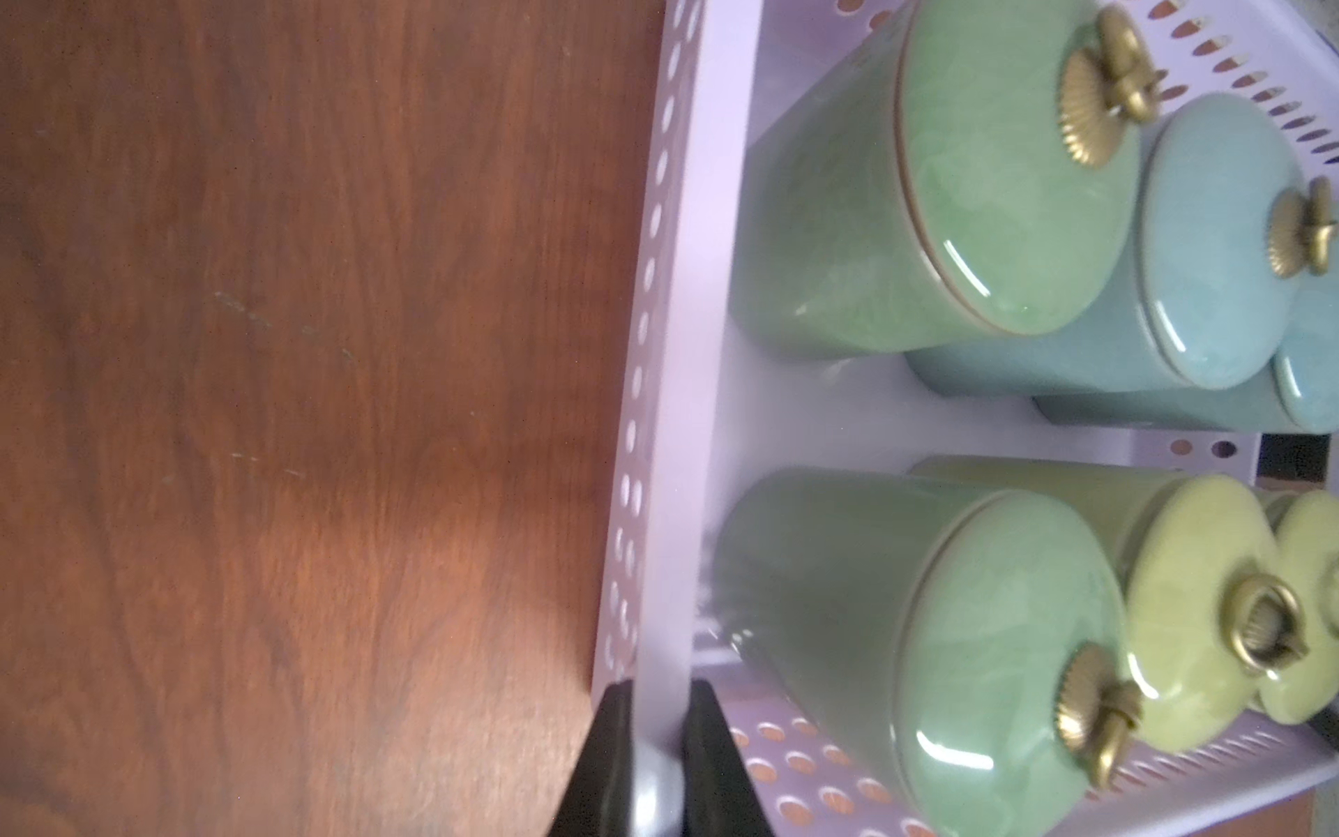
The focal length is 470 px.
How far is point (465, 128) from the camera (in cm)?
13.8
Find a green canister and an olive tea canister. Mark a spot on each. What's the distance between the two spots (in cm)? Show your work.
Green canister: pixel (923, 602), depth ≈ 9.9 cm
Olive tea canister: pixel (1183, 530), depth ≈ 12.3 cm
Difference in the image plane ≈ 8.3 cm
Depth difference = 12.3 - 9.9 = 2.4 cm
Distance = √(difference in the image plane² + depth difference²) = √(8.3² + 2.4²) = 8.6 cm
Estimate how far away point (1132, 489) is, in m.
0.134
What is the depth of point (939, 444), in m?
0.189
